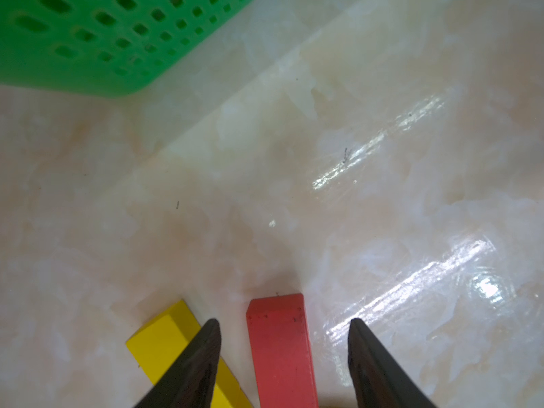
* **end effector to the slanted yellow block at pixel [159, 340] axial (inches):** 0.5
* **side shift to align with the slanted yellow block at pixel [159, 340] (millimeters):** left 65
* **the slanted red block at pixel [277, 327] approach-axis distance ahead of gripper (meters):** 0.013
